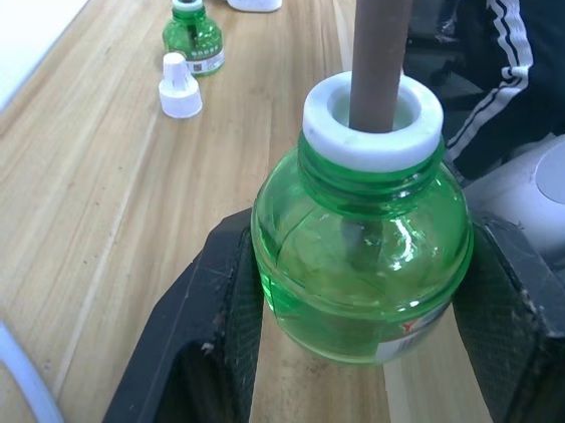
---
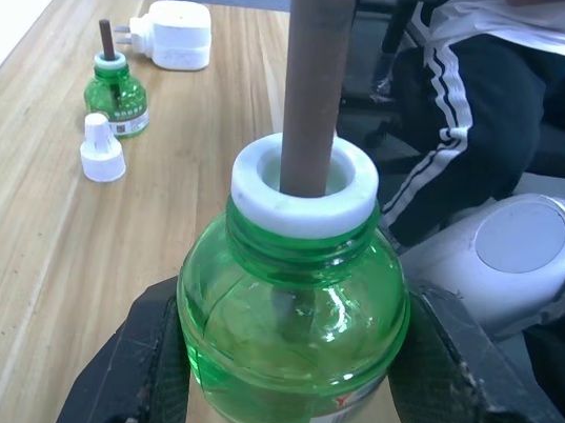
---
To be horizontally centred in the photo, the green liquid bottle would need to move right.
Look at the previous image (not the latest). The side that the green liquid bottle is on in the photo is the left.
